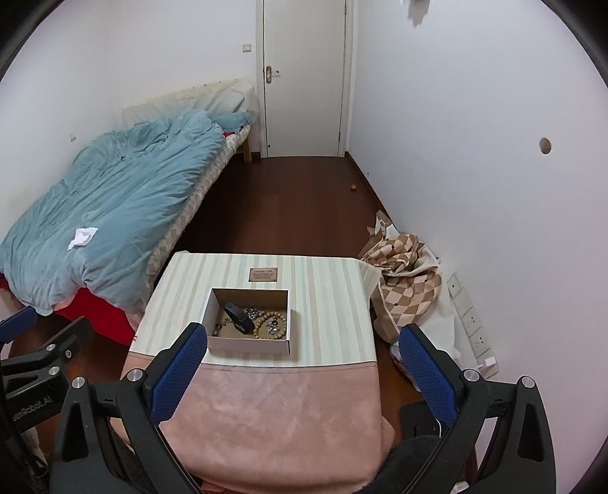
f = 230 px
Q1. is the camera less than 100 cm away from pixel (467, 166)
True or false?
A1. true

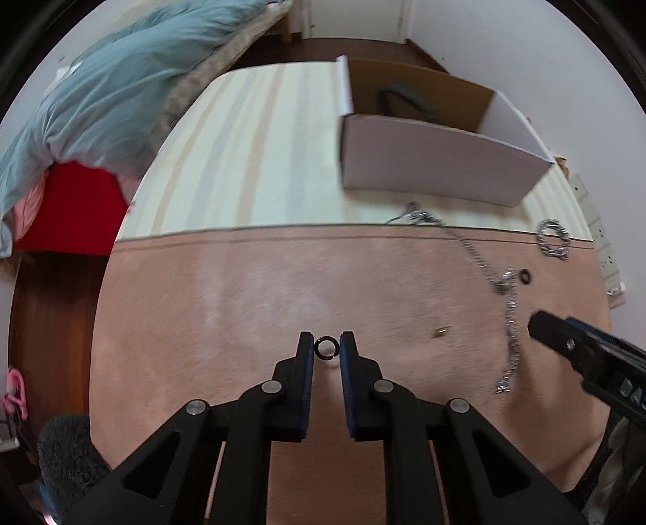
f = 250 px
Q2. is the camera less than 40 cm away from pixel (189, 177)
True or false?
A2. true

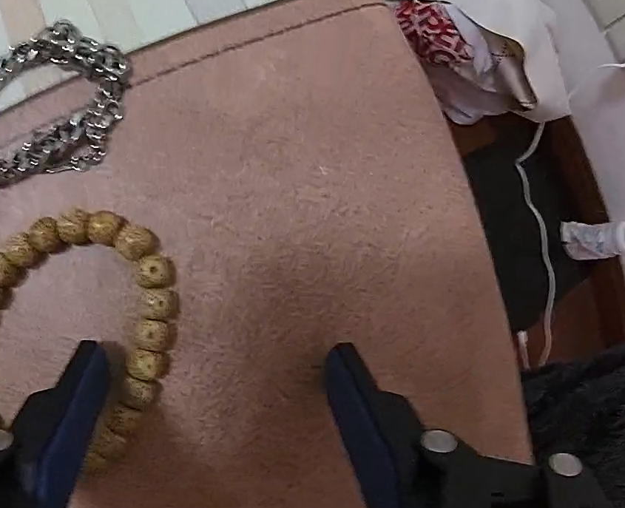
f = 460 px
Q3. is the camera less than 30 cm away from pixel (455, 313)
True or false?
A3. true

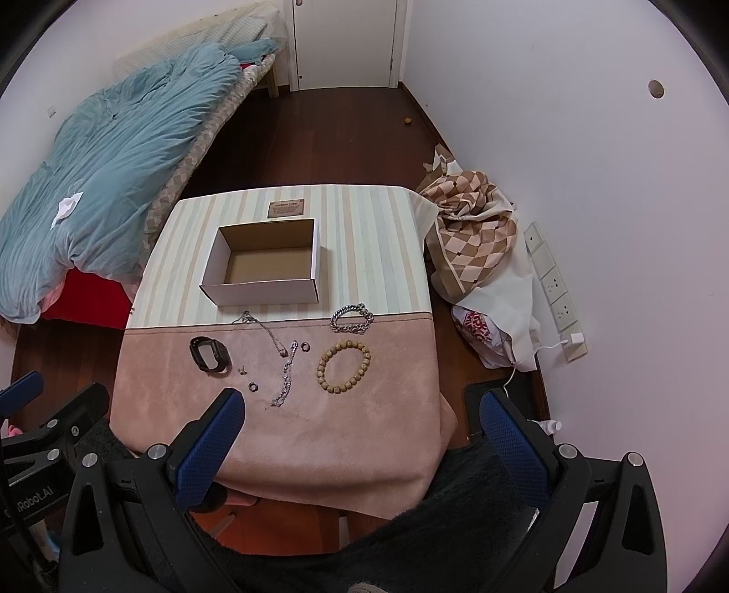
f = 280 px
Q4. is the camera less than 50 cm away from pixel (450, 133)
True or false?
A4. false

